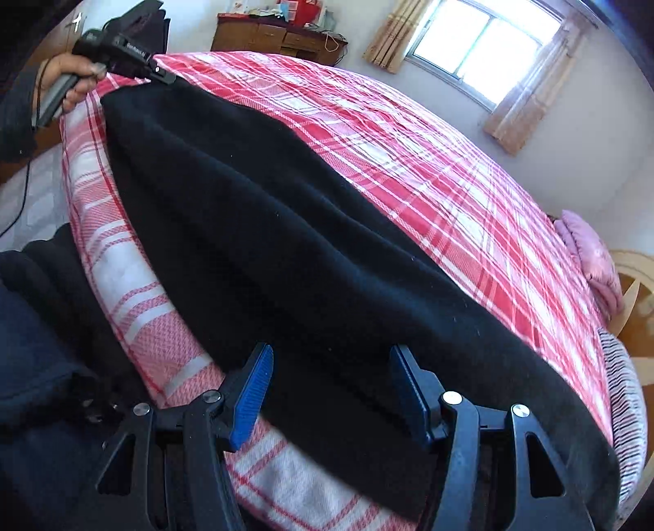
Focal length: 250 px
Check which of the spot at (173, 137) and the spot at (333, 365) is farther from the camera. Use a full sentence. Between the spot at (173, 137) and the spot at (333, 365), the greater distance from the camera belongs to the spot at (173, 137).
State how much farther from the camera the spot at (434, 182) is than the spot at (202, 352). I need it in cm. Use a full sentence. From the viewpoint, the spot at (434, 182) is farther than the spot at (202, 352) by approximately 22.2 cm.
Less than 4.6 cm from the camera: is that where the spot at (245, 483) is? no
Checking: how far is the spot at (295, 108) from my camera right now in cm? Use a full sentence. Measured from the camera, the spot at (295, 108) is 31.5 cm away.
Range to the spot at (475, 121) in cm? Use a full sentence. The distance between the lens and the spot at (475, 121) is 156.2 cm.
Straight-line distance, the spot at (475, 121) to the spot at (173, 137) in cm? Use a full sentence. The direct distance between the spot at (475, 121) and the spot at (173, 137) works out to 234.0 cm.
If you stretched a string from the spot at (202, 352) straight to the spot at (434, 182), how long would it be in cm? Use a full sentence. distance from the spot at (202, 352) to the spot at (434, 182) is roughly 36.6 cm
